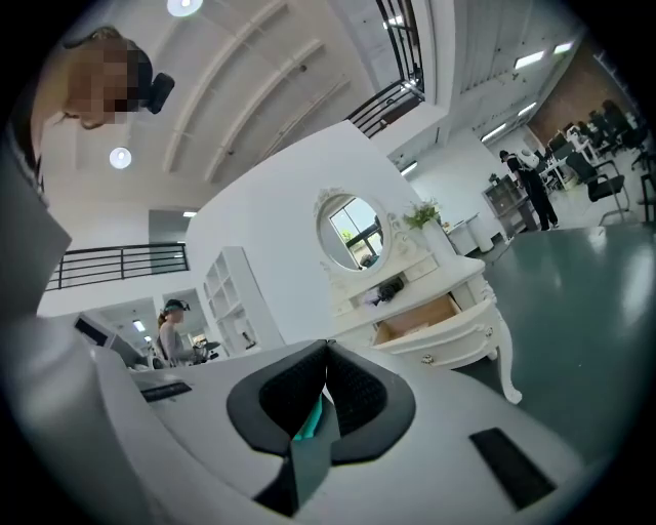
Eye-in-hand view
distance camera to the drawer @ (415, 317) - 0.57m
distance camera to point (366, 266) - 1.03m
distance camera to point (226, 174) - 4.39m
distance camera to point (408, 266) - 0.76m
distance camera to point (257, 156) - 4.46m
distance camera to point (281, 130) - 3.96m
